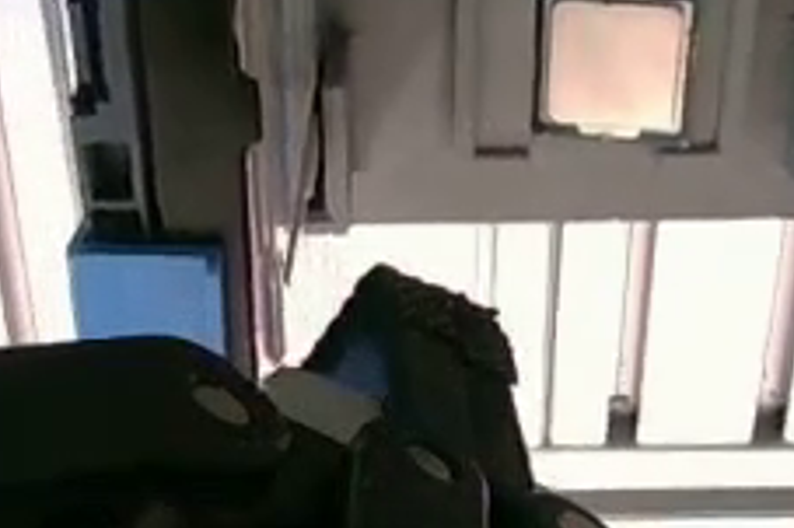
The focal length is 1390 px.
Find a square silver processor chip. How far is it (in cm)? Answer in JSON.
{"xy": [617, 40], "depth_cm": 30.6}
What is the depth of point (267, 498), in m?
0.11
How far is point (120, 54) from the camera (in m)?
0.17
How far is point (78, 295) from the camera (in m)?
0.19
